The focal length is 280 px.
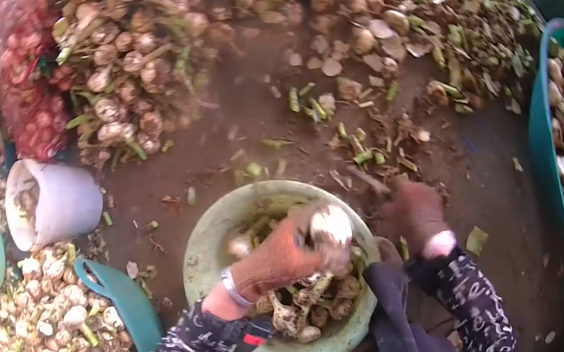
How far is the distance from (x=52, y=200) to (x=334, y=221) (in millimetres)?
631

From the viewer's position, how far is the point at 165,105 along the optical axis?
21.45 inches

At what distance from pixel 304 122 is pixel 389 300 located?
38.9 centimetres

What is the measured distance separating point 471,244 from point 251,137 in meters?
0.517

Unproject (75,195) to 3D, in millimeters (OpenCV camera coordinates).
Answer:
(-527, 40, 561)

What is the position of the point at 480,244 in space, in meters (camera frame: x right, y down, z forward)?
(0.425, 0.126, 0.452)

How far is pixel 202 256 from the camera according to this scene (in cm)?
49.0

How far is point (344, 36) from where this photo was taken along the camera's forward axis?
0.509 metres

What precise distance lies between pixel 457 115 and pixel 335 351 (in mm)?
509

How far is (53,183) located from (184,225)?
36.1cm

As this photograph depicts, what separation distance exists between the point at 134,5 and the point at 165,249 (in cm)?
56.8

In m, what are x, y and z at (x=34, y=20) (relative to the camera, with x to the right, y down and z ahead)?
(-0.552, -0.403, 0.369)

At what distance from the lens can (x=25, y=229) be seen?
52.7cm

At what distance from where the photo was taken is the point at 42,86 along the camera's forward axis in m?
0.530

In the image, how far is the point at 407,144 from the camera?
1.640 feet

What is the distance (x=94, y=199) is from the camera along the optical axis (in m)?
0.640

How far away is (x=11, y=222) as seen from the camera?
0.487 m

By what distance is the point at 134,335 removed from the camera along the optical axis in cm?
44.4
